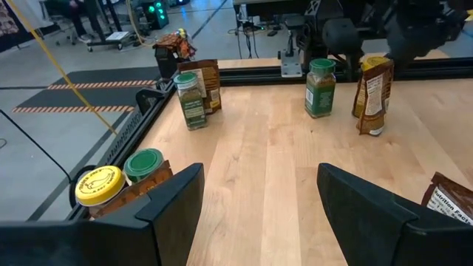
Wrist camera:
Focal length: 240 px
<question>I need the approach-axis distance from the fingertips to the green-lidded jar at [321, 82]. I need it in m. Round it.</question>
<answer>0.34 m</answer>
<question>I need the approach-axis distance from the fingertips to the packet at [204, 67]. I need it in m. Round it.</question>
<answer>0.39 m</answer>
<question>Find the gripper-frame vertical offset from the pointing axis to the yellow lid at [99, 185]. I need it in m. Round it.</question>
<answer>0.08 m down</answer>
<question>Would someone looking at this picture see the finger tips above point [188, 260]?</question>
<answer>yes</answer>
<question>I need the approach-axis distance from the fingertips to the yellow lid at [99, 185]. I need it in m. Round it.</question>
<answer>0.12 m</answer>
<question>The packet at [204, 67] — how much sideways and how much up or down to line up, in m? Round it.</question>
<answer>0.08 m to the left, 0.02 m up</answer>
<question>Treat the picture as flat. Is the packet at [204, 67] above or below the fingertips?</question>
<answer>above</answer>
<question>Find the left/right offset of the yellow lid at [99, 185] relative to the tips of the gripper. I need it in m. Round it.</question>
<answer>0.16 m to the left</answer>
